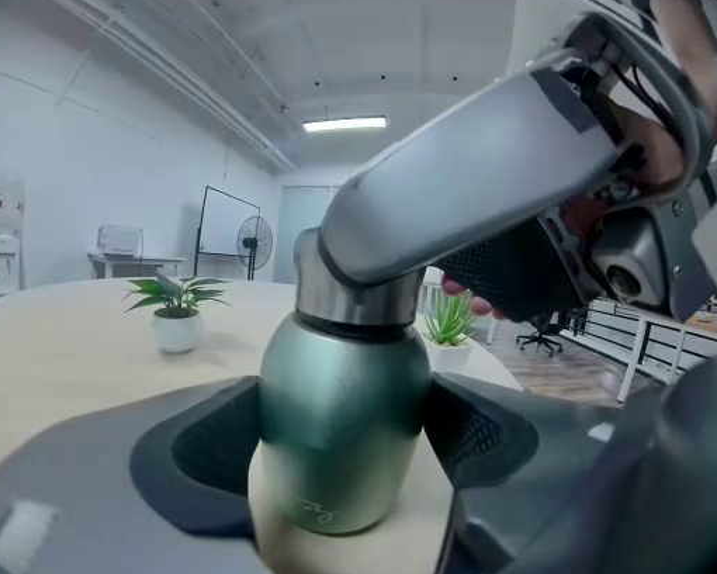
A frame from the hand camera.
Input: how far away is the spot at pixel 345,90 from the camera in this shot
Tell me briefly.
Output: 2.47 m.
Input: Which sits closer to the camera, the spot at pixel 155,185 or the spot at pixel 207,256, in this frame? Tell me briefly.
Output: The spot at pixel 155,185 is nearer the lens.
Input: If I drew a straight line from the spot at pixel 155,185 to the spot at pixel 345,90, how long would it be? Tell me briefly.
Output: Around 2.94 m.
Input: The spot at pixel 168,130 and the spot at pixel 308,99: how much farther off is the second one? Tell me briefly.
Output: About 1.04 m.
